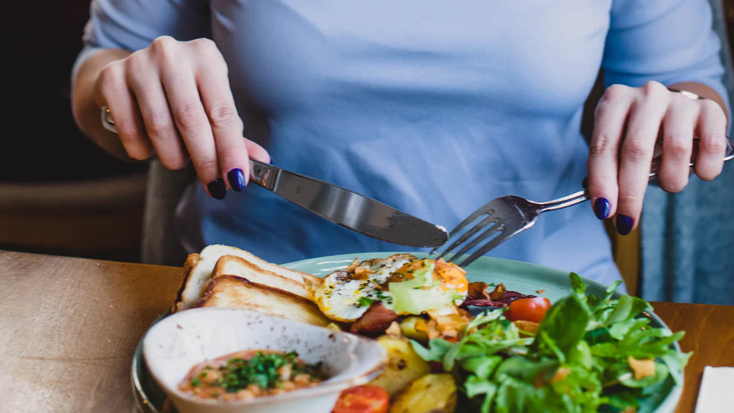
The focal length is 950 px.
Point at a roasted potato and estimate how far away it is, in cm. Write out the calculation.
Location: (399, 364)
Edges: (396, 392), (402, 337)
Apparent size = √((402 - 396)² + (392 - 337)²) = 55 px
Physical size ≈ 2.7 cm
Depth = focal length × physical size / apparent size = 950 × 2.7 / 55 = 46.6 cm
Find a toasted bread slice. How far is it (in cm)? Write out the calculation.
Location: (207, 266)
Edges: (184, 279), (315, 277)
Apparent size = √((315 - 184)² + (279 - 277)²) = 131 px
Physical size ≈ 7.5 cm
Depth = focal length × physical size / apparent size = 950 × 7.5 / 131 = 54.4 cm
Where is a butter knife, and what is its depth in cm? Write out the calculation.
Location: (339, 204)
Edges: (101, 116), (442, 242)
Apparent size = √((442 - 101)² + (242 - 116)²) = 364 px
Physical size ≈ 21.1 cm
Depth = focal length × physical size / apparent size = 950 × 21.1 / 364 = 55.1 cm
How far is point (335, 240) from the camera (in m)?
0.711
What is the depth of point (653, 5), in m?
0.712
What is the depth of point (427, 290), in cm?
48.9
